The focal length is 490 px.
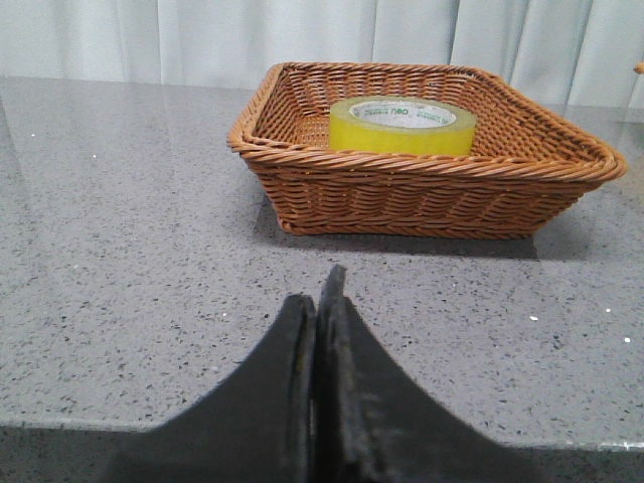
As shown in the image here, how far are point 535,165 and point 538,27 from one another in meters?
0.544

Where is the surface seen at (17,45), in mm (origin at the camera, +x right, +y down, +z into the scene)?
(-456, -259, 743)

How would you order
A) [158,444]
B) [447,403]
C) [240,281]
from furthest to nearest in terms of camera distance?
[240,281], [447,403], [158,444]

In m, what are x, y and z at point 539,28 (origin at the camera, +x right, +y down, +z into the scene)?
(0.315, -0.276, 0.722)

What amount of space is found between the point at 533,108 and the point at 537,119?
0.063 feet

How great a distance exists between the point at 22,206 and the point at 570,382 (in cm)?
35.7

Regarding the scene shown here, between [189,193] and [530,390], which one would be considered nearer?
[530,390]

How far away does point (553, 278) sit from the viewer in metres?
0.297

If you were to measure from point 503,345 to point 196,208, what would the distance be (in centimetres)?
22.9

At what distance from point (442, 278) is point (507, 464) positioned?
23.6 cm

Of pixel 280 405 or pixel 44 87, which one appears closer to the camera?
pixel 280 405

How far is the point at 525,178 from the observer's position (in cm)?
27.8

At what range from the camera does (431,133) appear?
337mm

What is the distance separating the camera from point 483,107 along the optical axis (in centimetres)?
50.9

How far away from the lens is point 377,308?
26.0 cm

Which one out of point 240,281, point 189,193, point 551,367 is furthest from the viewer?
point 189,193

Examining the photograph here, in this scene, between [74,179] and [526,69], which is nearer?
[74,179]

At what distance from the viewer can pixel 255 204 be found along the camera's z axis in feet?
1.223

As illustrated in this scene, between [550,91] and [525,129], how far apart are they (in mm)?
421

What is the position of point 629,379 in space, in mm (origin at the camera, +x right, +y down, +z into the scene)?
(137, 72, 222)

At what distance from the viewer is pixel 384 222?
1.052 ft

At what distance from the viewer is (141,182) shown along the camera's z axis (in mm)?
402

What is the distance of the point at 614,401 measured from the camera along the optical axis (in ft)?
0.687
